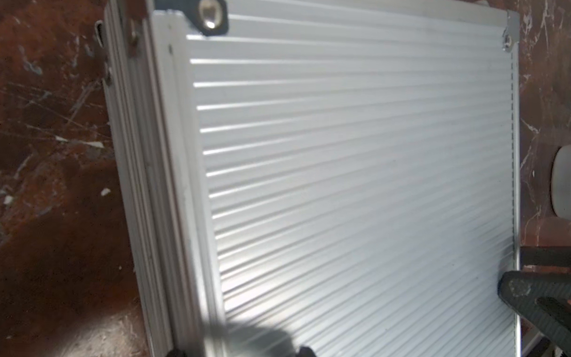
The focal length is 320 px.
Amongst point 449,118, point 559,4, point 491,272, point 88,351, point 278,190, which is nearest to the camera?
point 278,190

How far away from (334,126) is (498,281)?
0.153 meters

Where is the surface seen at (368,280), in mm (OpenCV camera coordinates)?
(28, 34, 117)

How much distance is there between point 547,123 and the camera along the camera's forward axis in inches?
17.62

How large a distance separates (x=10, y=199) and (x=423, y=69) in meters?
0.159

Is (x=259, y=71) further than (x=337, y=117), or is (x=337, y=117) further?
(x=337, y=117)

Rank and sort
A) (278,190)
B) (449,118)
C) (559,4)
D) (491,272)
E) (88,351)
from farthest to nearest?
1. (559,4)
2. (491,272)
3. (449,118)
4. (88,351)
5. (278,190)

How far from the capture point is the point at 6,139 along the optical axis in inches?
3.66

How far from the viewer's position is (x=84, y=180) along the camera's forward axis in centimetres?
10.8

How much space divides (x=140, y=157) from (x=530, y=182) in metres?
0.466

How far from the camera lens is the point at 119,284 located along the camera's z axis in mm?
118

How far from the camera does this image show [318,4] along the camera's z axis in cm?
9.9

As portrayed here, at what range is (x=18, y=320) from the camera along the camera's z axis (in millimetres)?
96

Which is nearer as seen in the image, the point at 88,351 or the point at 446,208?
the point at 88,351

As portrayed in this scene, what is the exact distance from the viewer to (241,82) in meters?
0.081

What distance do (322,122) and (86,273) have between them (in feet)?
0.328

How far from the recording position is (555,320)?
184mm

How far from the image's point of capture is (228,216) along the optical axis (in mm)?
80

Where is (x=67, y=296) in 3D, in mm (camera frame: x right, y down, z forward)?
(-81, 41, 106)

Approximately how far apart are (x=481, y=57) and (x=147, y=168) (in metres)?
0.167

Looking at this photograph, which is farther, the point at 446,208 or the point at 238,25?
the point at 446,208

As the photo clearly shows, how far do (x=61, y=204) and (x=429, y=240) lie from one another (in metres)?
0.146

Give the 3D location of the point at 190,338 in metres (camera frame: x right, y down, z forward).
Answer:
(-0.025, 0.039, 0.078)
